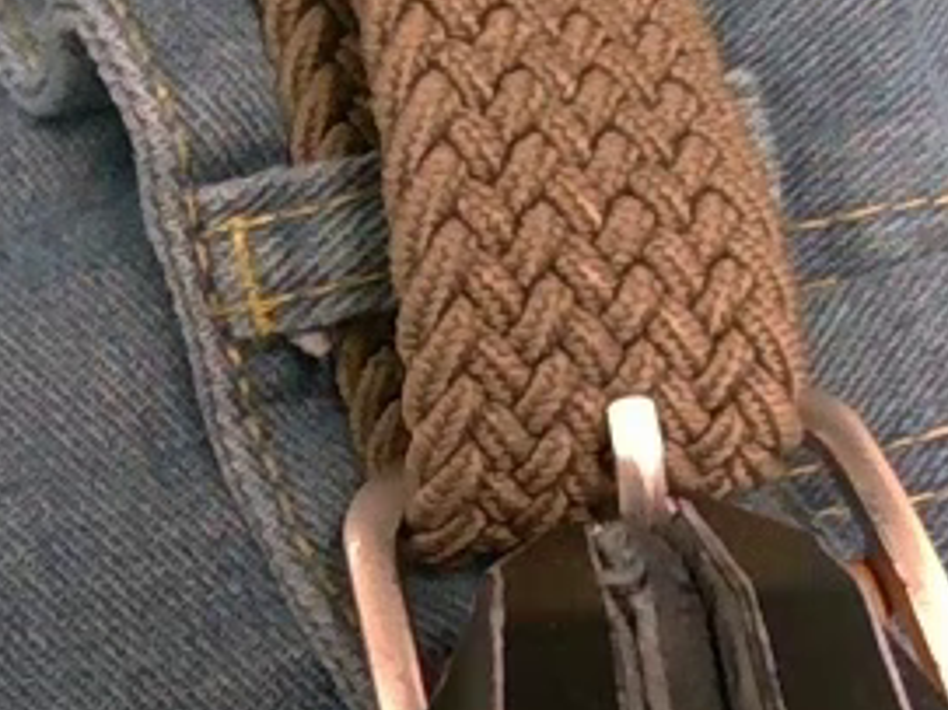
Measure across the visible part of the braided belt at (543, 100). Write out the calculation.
Physical size: about 3.4 cm
Endpoints: (292, 155), (723, 61)
Size in the image = sqrt((723 - 292)^2 + (155 - 61)^2) = 441 px
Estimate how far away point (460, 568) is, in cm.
10.2
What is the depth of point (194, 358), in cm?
11.6
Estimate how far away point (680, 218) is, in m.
0.099
